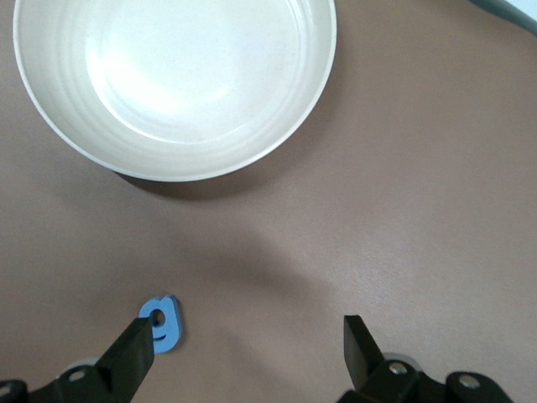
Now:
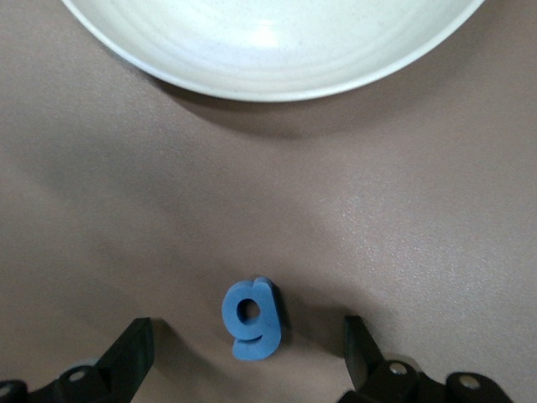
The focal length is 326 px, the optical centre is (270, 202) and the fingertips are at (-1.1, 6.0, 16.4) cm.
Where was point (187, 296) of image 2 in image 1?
[116, 307]
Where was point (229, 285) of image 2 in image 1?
[146, 299]
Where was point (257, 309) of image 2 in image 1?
[163, 317]
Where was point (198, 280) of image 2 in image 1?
[124, 295]
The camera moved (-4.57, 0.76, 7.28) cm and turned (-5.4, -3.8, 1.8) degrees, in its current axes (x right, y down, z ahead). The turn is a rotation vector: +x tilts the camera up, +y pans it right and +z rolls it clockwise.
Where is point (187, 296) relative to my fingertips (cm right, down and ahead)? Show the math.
In image 1: (116, 307)
Lens distortion: small
Without the rotation = (116, 307) rotated by (5.4, 3.8, -1.8) degrees = (148, 276)
Shift in x = 148 - 187 = -39 px
Pixels from centre = 148 - 270 = -122 px
Depth = (focal length × move right - pixels from centre × move ahead) / shift = (326 × (-4.57) - (-122) × 7.28) / (-39) = (-1489.82 - (-888.16)) / (-39) = -601.66 / (-39) = 15.4 cm
Right of the camera = (x - centre x) × depth / focal length = (187 - 270) × 15.4 / 326 = -3.9 cm
Down from the camera = (y - centre y) × depth / focal length = (296 - 202) × 15.4 / 326 = 4.4 cm
Offset = (right, down, depth) - fingertips = (-3.9, 4.4, 15.4) - (-1.1, 6.0, 16.4) = (-2.8, -1.6, -1.0) cm
Would the fingertips close on that exact spot? maybe
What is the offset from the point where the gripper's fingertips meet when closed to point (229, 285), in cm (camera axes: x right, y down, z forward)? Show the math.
In image 1: (146, 299)
Lens distortion: small
Without the rotation = (146, 299) rotated by (5.4, 3.8, -1.8) degrees = (175, 268)
Shift in x = 175 - 229 = -54 px
Pixels from centre = 175 - 270 = -95 px
Depth = (focal length × move right - pixels from centre × move ahead) / shift = (326 × (-4.57) - (-95) × 7.28) / (-54) = (-1489.82 - (-691.6)) / (-54) = -798.22 / (-54) = 14.8 cm
Right of the camera = (x - centre x) × depth / focal length = (229 - 270) × 14.8 / 326 = -1.9 cm
Down from the camera = (y - centre y) × depth / focal length = (285 - 202) × 14.8 / 326 = 3.8 cm
Offset = (right, down, depth) - fingertips = (-1.9, 3.8, 14.8) - (-1.1, 6.0, 16.4) = (-0.8, -2.2, -1.6) cm
Would the fingertips close on that exact spot? no
